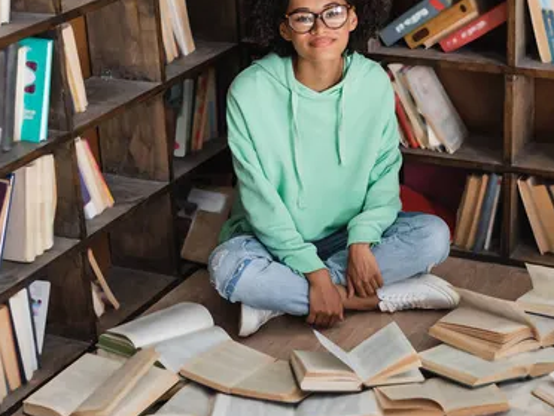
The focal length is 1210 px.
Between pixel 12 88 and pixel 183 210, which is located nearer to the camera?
pixel 12 88

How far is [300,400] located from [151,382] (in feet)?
1.10

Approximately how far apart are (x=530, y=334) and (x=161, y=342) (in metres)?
0.87

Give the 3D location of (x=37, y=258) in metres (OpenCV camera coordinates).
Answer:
(-0.57, 0.12, 2.93)

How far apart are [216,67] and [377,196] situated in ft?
2.45

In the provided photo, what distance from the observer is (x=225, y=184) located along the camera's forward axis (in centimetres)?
371

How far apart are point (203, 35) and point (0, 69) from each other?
984 mm

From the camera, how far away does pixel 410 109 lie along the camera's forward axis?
343cm

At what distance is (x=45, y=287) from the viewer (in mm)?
3006

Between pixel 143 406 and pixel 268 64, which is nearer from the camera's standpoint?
pixel 143 406

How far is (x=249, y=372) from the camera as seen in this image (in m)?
2.77

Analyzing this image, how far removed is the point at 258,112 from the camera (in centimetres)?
311

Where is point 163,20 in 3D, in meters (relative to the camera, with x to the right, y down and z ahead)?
(-0.31, -0.51, 3.31)

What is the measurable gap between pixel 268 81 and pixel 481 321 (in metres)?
0.82

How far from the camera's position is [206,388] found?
2.75m

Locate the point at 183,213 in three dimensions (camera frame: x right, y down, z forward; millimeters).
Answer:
(-274, 17, 3590)

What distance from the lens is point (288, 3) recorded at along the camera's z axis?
3074 mm

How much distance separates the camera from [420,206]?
3542 mm

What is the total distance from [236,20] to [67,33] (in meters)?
0.78

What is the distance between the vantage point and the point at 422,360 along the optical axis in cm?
274

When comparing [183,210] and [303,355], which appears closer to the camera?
[303,355]
